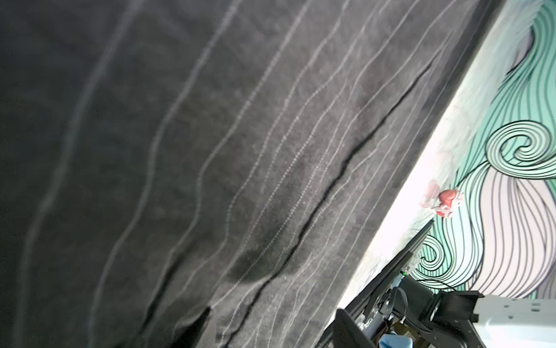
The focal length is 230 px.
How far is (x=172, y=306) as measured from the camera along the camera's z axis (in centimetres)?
7.0

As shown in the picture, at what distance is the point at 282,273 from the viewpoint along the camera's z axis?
0.111m

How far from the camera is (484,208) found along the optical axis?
58.5 centimetres

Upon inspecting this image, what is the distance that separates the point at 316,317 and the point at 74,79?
0.198 m

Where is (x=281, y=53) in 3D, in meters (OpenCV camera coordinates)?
(0.001, -0.027, 0.057)

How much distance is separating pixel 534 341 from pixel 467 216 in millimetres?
395

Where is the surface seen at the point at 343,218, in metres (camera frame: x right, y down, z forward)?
(0.037, 0.024, 0.131)

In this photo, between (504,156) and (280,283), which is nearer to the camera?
(280,283)

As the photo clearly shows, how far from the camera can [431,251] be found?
2.201 feet

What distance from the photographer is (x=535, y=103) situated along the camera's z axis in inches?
20.52

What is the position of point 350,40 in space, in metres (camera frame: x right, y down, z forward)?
(0.021, -0.036, 0.069)

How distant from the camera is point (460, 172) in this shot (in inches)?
24.32

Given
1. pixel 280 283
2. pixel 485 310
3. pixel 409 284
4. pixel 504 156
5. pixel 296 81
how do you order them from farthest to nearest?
pixel 504 156 > pixel 409 284 > pixel 485 310 > pixel 280 283 > pixel 296 81

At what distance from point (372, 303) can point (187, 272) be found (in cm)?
35.1

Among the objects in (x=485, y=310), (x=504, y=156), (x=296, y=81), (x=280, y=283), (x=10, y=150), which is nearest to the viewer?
(x=10, y=150)

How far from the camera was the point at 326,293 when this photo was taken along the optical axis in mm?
169

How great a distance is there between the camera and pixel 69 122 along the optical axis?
1.52 inches

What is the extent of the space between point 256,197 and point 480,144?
72.7cm

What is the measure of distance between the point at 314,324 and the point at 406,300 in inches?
11.28

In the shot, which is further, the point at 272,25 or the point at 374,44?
the point at 374,44

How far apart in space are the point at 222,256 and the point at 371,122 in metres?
0.078

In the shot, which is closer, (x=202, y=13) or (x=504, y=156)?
(x=202, y=13)

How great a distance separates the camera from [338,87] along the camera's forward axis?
7.5 centimetres
